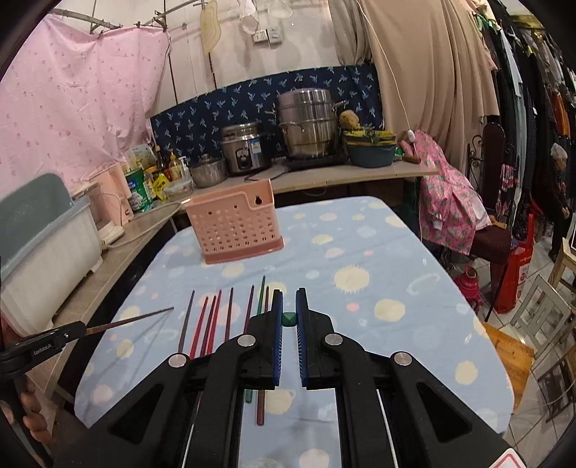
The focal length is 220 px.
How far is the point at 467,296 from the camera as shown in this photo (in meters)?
0.731

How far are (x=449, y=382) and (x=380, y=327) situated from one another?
12.8cm

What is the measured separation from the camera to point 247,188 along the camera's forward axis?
0.471 metres

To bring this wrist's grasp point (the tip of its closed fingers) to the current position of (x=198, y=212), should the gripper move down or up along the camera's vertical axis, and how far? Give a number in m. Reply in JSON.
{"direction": "up", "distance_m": 0.097}

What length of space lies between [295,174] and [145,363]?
84.2 centimetres

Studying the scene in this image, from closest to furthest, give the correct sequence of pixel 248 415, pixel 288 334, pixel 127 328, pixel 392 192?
pixel 248 415
pixel 288 334
pixel 127 328
pixel 392 192

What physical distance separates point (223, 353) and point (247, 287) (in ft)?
1.114

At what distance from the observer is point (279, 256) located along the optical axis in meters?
0.463

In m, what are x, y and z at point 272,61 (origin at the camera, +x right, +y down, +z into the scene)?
(-0.107, -1.125, 1.047)

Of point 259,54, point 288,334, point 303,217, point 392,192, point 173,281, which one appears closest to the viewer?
point 288,334

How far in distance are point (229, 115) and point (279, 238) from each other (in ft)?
3.374

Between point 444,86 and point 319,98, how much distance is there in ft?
2.703

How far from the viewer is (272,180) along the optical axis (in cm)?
88.8

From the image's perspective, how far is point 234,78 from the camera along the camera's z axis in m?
1.092

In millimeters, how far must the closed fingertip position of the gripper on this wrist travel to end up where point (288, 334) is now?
192

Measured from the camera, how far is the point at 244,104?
3.590 feet

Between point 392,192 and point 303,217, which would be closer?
point 303,217

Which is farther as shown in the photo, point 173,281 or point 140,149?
point 140,149

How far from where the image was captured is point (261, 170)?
1.068 metres

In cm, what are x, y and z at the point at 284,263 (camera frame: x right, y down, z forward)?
(-1.0, 4.3, 43.8)

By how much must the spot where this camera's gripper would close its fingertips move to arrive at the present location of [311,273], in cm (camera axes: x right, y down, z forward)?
(3.9, 2.1, 26.9)

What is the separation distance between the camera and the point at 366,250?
16.74 inches

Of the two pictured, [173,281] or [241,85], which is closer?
[173,281]

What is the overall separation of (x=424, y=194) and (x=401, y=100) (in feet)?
1.905

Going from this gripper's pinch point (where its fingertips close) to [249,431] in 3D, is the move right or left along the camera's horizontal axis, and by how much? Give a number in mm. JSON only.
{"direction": "left", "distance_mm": 45}

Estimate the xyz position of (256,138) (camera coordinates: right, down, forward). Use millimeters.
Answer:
(-157, -495, 985)

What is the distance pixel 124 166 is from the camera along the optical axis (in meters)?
0.915
